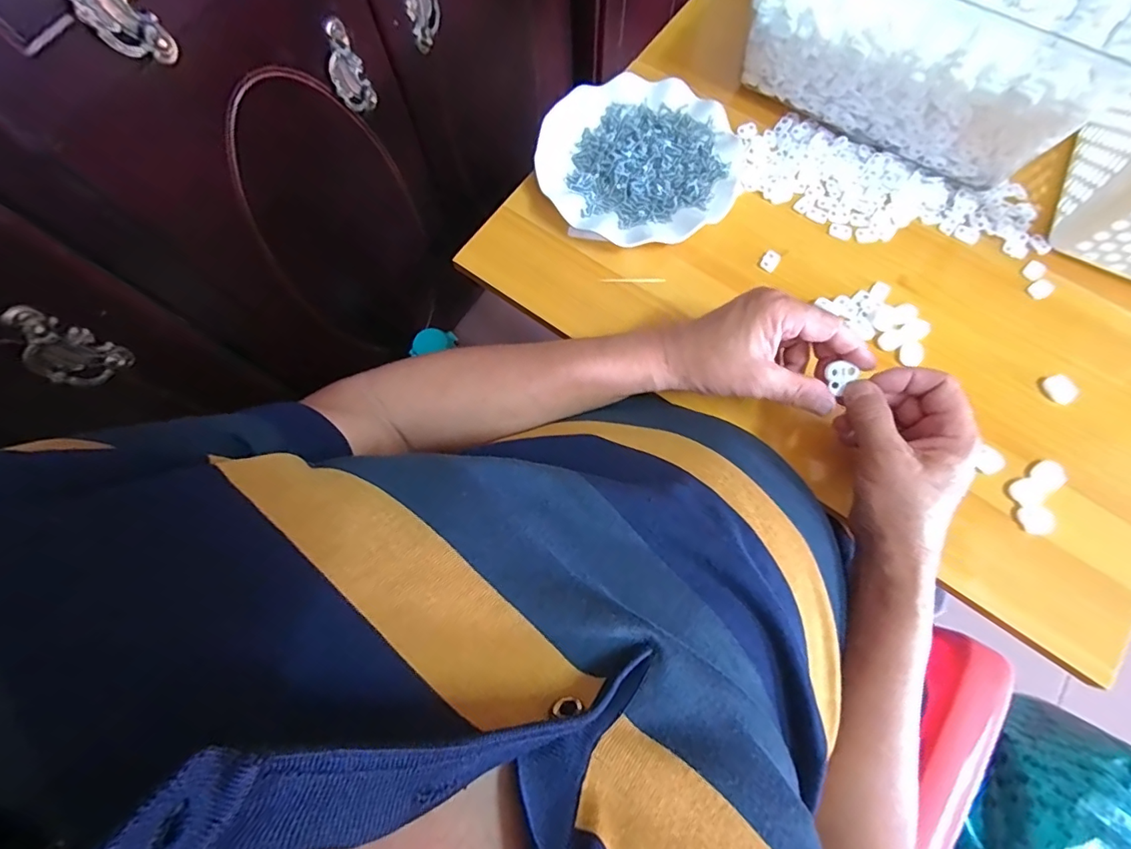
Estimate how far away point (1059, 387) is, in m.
0.400
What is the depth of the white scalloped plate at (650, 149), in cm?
47.3
